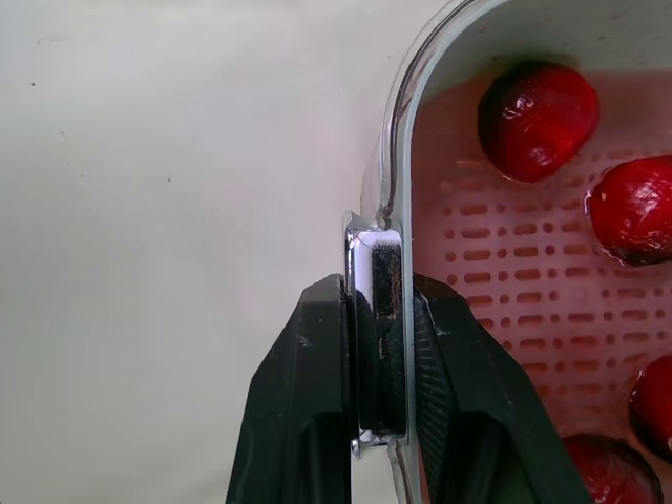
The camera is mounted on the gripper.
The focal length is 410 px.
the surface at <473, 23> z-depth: 3 in.
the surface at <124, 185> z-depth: 5 in.
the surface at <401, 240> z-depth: 3 in.
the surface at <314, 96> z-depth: 6 in.
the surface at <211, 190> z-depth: 6 in.
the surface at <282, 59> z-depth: 6 in.
